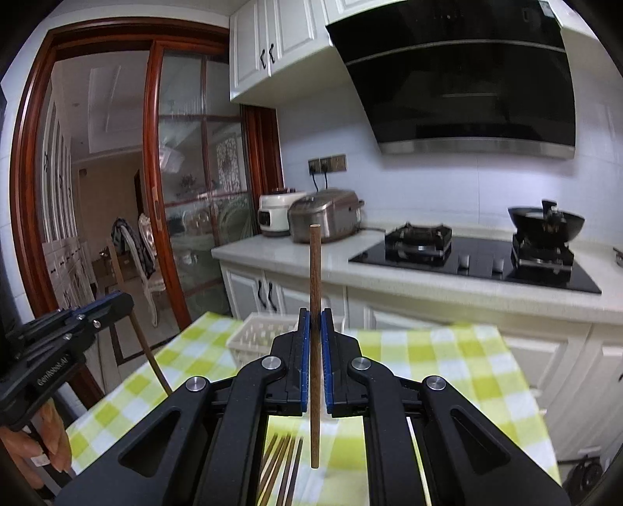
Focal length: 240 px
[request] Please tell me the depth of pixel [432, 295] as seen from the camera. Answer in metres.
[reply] 0.515 metres.
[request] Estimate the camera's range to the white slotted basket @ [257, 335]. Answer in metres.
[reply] 0.352 metres.
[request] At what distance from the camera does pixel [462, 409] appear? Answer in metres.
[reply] 0.049 metres.
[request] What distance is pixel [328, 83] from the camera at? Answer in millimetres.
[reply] 1038 millimetres.
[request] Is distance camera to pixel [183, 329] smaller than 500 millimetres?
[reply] Nope.
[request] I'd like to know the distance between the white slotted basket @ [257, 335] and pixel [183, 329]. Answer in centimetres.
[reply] 109.4 centimetres.
